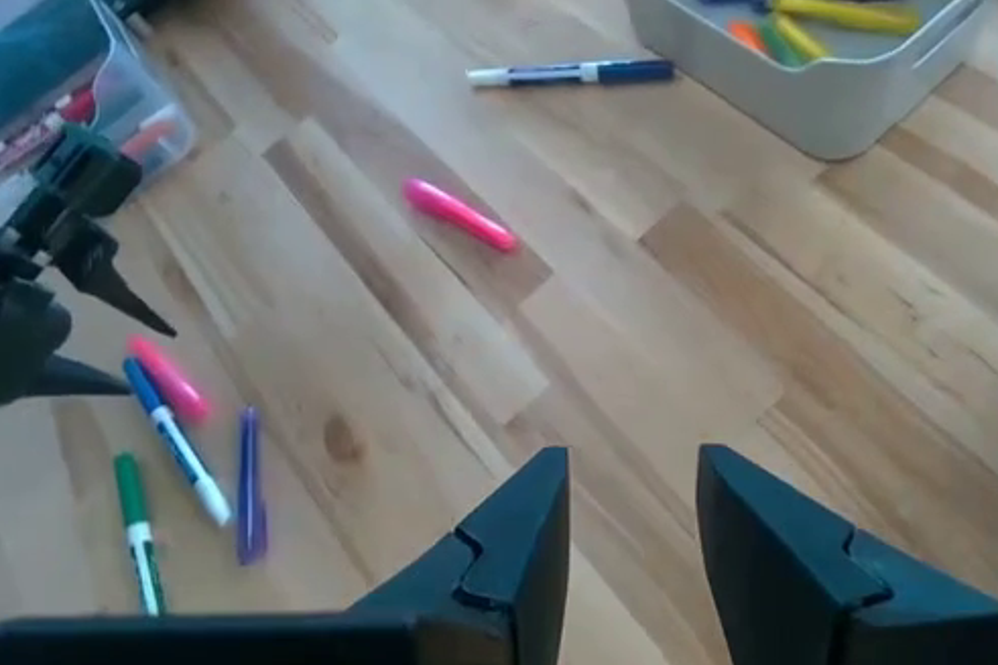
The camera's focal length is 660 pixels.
Q: In a mirrored, selfie-style preview of this shot, which way from the green marker at [125, 462] is the red-capped marker at [435, 204]: left or right?
(A) left
(B) right
A: A
Q: From the viewpoint of someone standing in front of the camera but facing toward the lens, on which side, left or right, does the purple marker at [251, 529] sit relative to the red-capped marker at [435, 204]?
(A) right
(B) left
A: A
Q: The green marker at [125, 462] sits toward which compass direction, west or east, if this photo was taken with the camera level and looking south?
(A) east
(B) west
A: A
Q: A gripper heading camera-left to come level with the purple marker at [251, 529] halts here. Which error is this, overshot or stopped short?
(A) overshot
(B) stopped short
A: B
